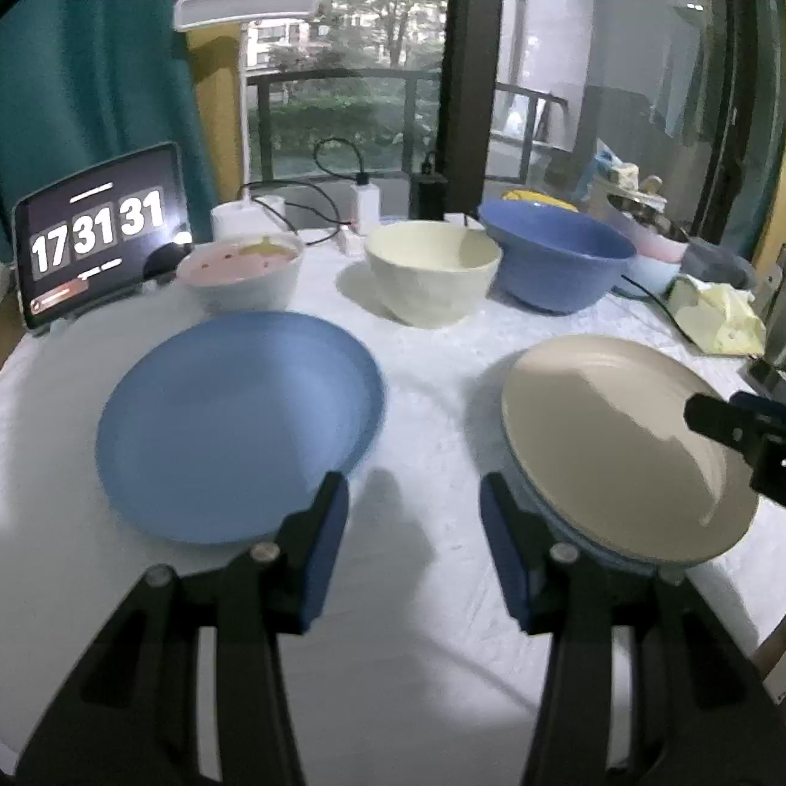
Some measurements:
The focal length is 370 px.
If the cream plate at (599, 435) were picked up and set down at the large blue plate at (223, 432), which way would it have moved across the image: left or right?
A: left B: right
A: left
Horizontally in the photo, is the path from the cream bowl at (435, 271) to the large blue bowl at (562, 257) to the right or to the left?
A: left B: right
B: right
Quick one: the cream bowl at (435, 271) wider than 4 cm?
A: Yes B: No
A: Yes
Take the large blue plate at (223, 432) as the reference point: in the frame, is the large blue bowl at (562, 257) up or down from it?
A: down B: up
B: up
To get the cream plate at (599, 435) onto the large blue bowl at (562, 257), is the required image direction down or up?
A: up B: down
A: up
